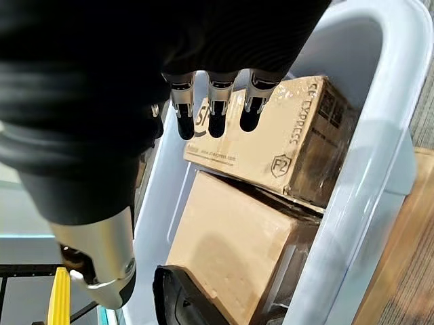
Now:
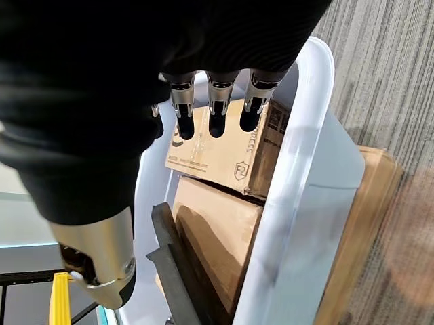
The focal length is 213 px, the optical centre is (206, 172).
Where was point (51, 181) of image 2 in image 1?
on the gripper
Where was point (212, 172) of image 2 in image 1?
[241, 166]
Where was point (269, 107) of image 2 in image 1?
[322, 90]
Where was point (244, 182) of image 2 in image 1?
[284, 180]
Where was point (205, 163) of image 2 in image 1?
[233, 156]
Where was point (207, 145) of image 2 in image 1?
[235, 135]
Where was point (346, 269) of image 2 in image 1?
[384, 287]
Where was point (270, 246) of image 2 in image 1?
[337, 257]
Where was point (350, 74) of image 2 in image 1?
hidden
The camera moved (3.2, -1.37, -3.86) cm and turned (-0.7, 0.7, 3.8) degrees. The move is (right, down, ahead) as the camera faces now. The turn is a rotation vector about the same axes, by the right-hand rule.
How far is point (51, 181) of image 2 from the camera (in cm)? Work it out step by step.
Match in image 1: it moves with the camera, so can't triangulate
Depth ≈ 5.3 cm
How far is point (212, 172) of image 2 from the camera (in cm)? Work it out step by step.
Match in image 1: (241, 166)
Lens distortion: small
Corrected for the turn = (241, 166) rotated by (0.7, -0.7, -3.8) degrees = (238, 161)
Shift in x = 238 − 212 = 26 px
Pixels from centre = 238 − 206 = 32 px
Depth = (focal length × move right − pixels from centre × move ahead) / shift = (213 × 3.2 − 32 × (-3.86)) / 26 = (681.6 − (-123.52)) / 26 = 805.12 / 26 = 31.0 cm
